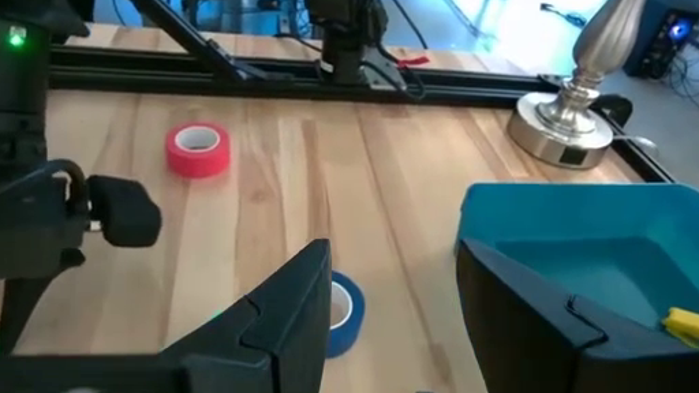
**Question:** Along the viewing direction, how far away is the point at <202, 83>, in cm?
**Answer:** 53.6 centimeters

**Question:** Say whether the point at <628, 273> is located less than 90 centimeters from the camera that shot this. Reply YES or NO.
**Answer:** YES

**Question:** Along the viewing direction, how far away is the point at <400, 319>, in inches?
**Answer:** 13.7 inches

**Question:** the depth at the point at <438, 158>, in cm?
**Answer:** 51.5 centimeters

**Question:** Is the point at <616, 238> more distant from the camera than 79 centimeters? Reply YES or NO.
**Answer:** NO

